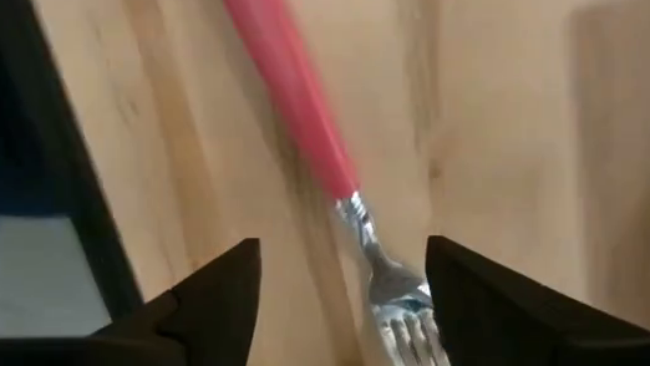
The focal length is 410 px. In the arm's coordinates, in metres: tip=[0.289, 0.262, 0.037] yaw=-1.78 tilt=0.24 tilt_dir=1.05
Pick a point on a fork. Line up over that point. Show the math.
Fork: pixel (293, 84)
Going straight down, the gripper lands at: (364, 210)
Gap right in the image ≈ -0.022 m
Gap up in the image ≈ 0.042 m
Image right, in the arm's axes = (cos(yaw), sin(yaw)) = (cos(-1.78), sin(-1.78)) = (-0.208, -0.978)
Image up, in the arm's axes = (-sin(yaw), cos(yaw)) = (0.978, -0.208)
Move = gap right × image right + gap up × image up = -0.022 × (-0.208, -0.978) + 0.042 × (0.978, -0.208) = (0.046, 0.013) m
New position = tip + move = (0.289, 0.262) + (0.046, 0.013) = (0.335, 0.275) m
Distance to move = √(0.046² + 0.013²) = 0.048 m
Lined up to begin with (within 0.02 m)? 0.048 ≥ 0.02, so no
